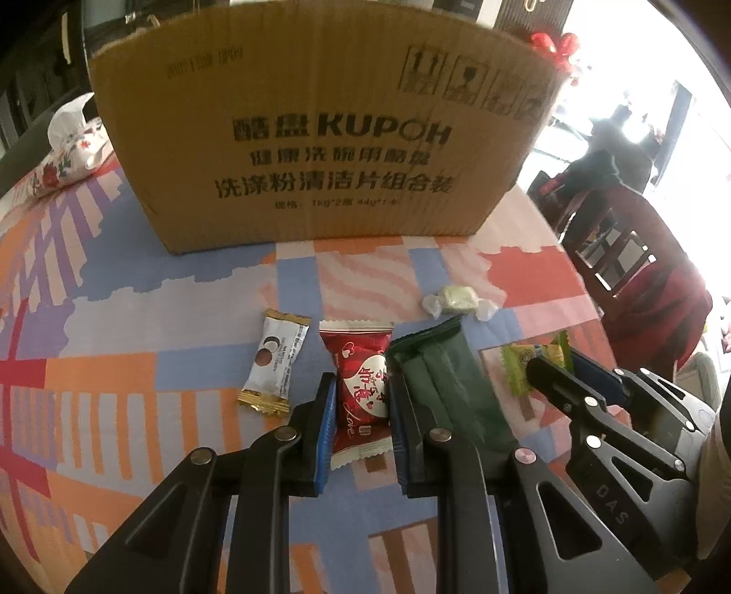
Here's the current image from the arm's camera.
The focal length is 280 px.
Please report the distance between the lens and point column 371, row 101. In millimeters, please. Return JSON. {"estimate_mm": 95}
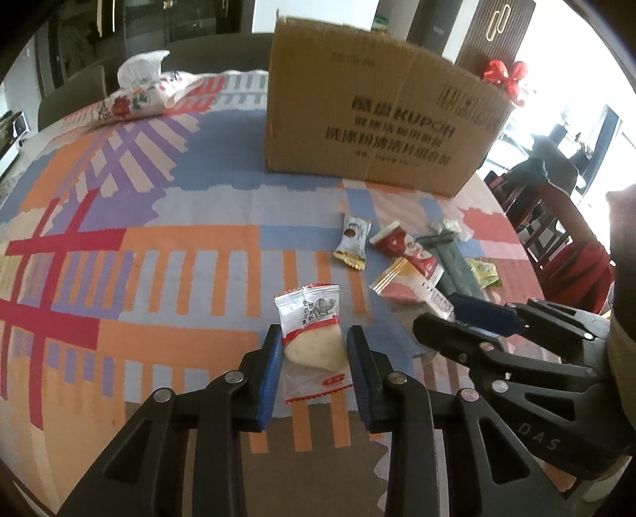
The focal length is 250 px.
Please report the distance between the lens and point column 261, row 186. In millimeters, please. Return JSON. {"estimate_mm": 216}
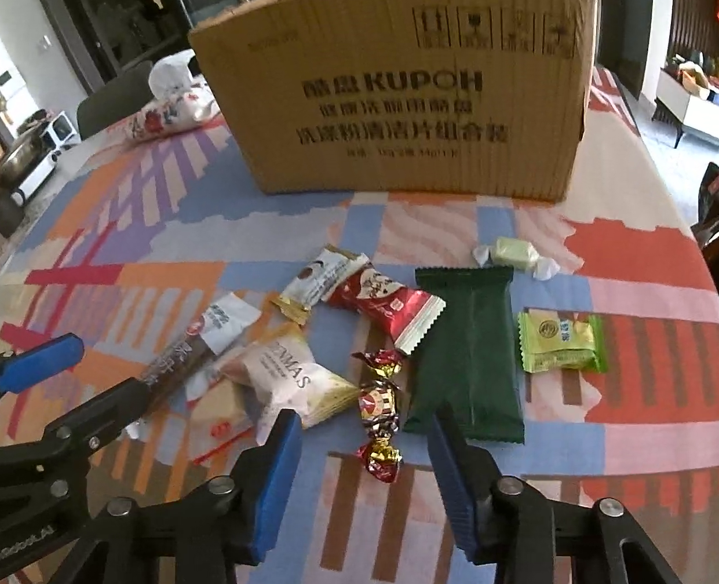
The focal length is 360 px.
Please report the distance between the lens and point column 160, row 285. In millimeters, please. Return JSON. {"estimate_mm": 245}
